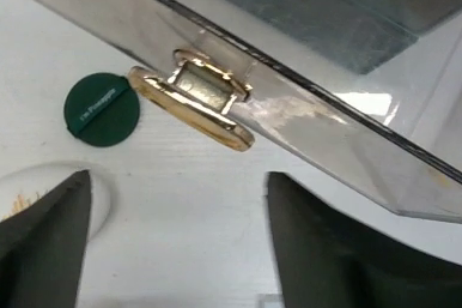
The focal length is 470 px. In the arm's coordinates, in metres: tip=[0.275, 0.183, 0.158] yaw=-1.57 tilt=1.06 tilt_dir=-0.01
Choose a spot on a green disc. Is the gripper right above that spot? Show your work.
Green disc: pixel (102, 108)
Going straight down, the gripper lands at: (175, 203)
Gap right in the picture ≈ -0.048 m
Gap up in the picture ≈ 0.063 m
Picture right, in the arm's axes = (cos(yaw), sin(yaw)) = (cos(-1.57), sin(-1.57)) = (0.001, -1.000)
Picture up, in the arm's axes = (-sin(yaw), cos(yaw)) = (1.000, 0.001)
Move = gap right × picture right + gap up × picture up = -0.048 × (0.001, -1.000) + 0.063 × (1.000, 0.001) = (0.063, 0.048) m
New position = tip + move = (0.275, 0.183) + (0.063, 0.048) = (0.338, 0.231) m
Distance to move = √(0.063² + 0.048²) = 0.079 m
Lined up (within 0.02 m)? 0.079 ≥ 0.02, so no
